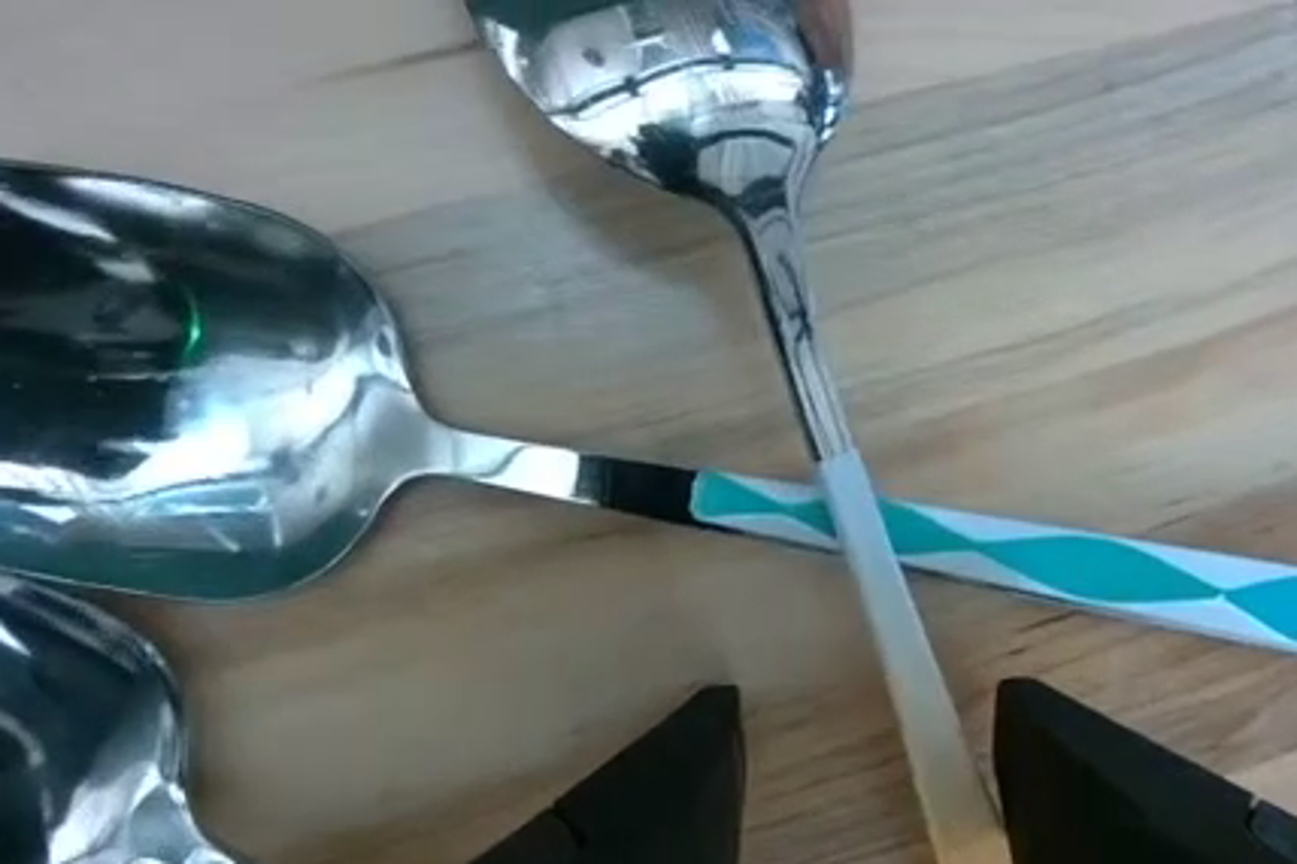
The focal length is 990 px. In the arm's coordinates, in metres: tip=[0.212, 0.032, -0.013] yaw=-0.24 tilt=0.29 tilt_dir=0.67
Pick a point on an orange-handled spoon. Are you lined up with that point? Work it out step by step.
Orange-handled spoon: at (922, 729)
Spot straight below the gripper: (863, 727)
Offset right in the picture ≈ 0.006 m
Offset up in the picture ≈ 0.001 m
Picture right, in the arm's axes = (cos(yaw), sin(yaw)) = (cos(-0.24), sin(-0.24)) = (0.971, -0.238)
Picture up, in the arm's axes = (-sin(yaw), cos(yaw)) = (0.238, 0.971)
Move = offset right × picture right + offset up × picture up = 0.006 × (0.971, -0.238) + 0.001 × (0.238, 0.971) = (0.006, 0.000) m
Goal = tip + move = (0.212, 0.032) + (0.006, 0.000) = (0.218, 0.032) m
Distance to move = √(0.006² + 0.000²) = 0.006 m
Lined up (within 0.02 m)? 0.006 < 0.02, so yes
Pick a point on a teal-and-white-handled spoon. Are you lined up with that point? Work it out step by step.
Teal-and-white-handled spoon: at (1098, 577)
Spot straight below the gripper: (863, 727)
Offset right in the picture ≈ 0.026 m
Offset up in the picture ≈ 0.017 m
Picture right, in the arm's axes = (cos(yaw), sin(yaw)) = (cos(-0.24), sin(-0.24)) = (0.971, -0.238)
Picture up, in the arm's axes = (-sin(yaw), cos(yaw)) = (0.238, 0.971)
Move = offset right × picture right + offset up × picture up = 0.026 × (0.971, -0.238) + 0.017 × (0.238, 0.971) = (0.029, 0.010) m
Goal = tip + move = (0.212, 0.032) + (0.029, 0.010) = (0.241, 0.042) m
Distance to move = √(0.029² + 0.010²) = 0.031 m
Lined up (within 0.02 m)? 0.031 ≥ 0.02, so no
